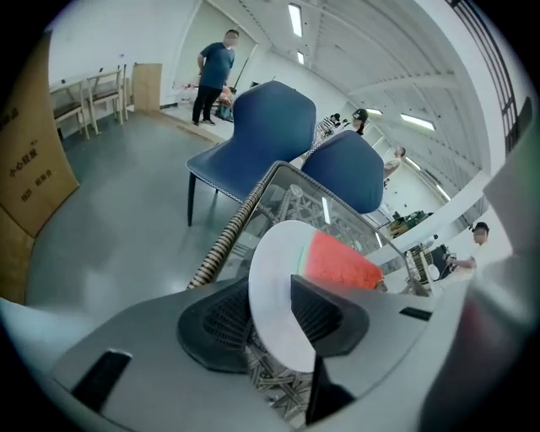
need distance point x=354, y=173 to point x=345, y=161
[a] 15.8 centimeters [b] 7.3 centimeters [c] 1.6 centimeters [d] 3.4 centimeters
b
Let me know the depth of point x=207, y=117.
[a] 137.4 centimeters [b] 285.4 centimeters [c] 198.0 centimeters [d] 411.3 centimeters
c
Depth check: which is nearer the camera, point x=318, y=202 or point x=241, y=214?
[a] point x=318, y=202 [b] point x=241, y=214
b
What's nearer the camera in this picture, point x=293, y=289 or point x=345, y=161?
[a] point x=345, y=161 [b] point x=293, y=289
b
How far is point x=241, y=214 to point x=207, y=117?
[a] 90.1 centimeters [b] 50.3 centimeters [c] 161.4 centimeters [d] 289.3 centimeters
d
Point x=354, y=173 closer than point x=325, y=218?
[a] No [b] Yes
a
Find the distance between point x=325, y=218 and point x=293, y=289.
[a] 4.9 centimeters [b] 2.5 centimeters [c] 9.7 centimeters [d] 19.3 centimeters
d
